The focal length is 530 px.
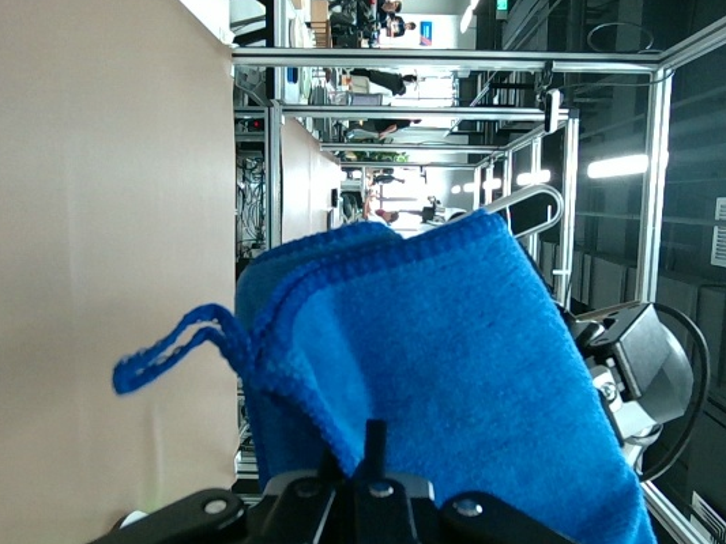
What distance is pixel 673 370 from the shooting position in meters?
0.33

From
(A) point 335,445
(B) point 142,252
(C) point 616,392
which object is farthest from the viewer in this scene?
(B) point 142,252

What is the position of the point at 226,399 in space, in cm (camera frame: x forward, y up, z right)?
(145.7, -34.7, -36.9)

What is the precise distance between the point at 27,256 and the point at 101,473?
372 millimetres

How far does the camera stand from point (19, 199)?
0.64 m

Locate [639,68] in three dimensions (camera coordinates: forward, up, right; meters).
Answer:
(1.346, 0.537, 0.729)

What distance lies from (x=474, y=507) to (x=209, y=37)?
4.514 feet

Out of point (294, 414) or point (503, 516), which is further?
point (294, 414)

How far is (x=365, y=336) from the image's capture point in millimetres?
146

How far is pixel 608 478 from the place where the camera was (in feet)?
0.51

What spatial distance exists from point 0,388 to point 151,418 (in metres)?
0.41

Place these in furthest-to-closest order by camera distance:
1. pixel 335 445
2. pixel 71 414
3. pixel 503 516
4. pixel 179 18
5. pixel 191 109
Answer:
pixel 191 109
pixel 179 18
pixel 71 414
pixel 335 445
pixel 503 516

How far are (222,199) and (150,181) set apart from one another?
42.6cm

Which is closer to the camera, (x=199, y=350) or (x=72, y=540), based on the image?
(x=72, y=540)

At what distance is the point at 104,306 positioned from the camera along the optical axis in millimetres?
826

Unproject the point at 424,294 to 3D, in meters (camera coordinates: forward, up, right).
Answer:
(0.149, -0.006, 0.017)

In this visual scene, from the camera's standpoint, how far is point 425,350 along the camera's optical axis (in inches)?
5.84

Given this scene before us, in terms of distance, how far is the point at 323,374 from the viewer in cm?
13.9

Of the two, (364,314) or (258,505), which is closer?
(258,505)

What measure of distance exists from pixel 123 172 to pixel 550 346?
86.8 centimetres

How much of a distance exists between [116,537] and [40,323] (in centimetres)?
67.4

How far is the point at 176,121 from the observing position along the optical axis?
1088 millimetres

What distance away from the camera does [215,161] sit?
52.60 inches
